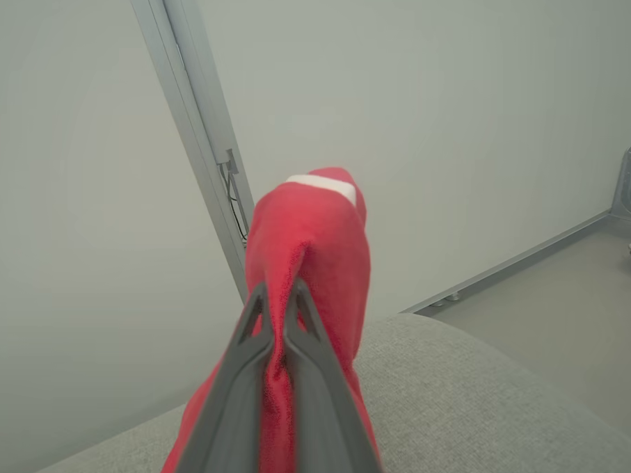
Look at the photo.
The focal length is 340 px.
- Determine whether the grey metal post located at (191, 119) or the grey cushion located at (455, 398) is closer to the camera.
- the grey cushion
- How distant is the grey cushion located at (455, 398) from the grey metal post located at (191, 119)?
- approx. 41.7 centimetres
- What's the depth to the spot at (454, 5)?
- approx. 54.9 centimetres
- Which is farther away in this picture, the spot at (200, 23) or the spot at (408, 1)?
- the spot at (408, 1)
